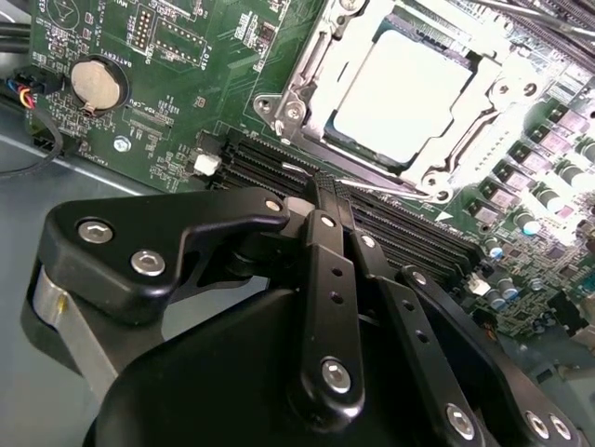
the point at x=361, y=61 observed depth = 140 mm.
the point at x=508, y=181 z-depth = 164 mm.
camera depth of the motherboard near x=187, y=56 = 149 mm.
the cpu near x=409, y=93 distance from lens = 145 mm.
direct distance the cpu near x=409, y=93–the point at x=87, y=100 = 133 mm.
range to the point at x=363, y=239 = 123 mm.
